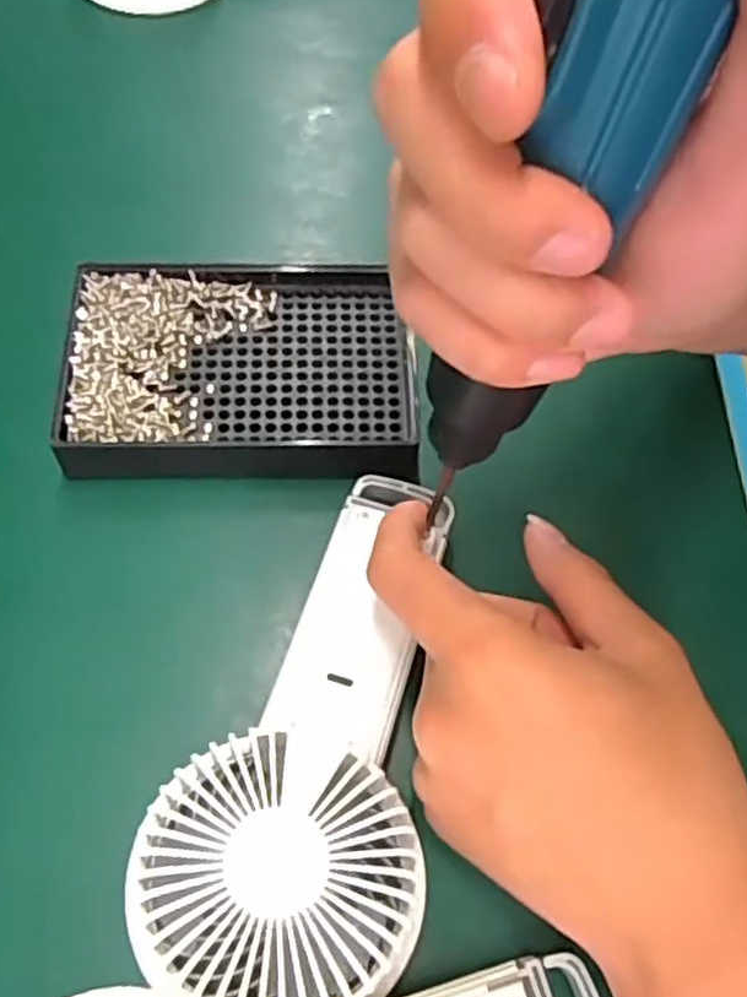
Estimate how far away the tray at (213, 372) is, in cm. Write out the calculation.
Edges: (59, 379), (417, 381)
Physical size ~ 14.5 cm
Size in pixels = sqrt((417 - 59)**2 + (381 - 379)**2) = 358 px
Focal length ~ 800 px
Depth = focal length * physical size / size in pixels = 800 * 14.5 / 358 = 32.4 cm
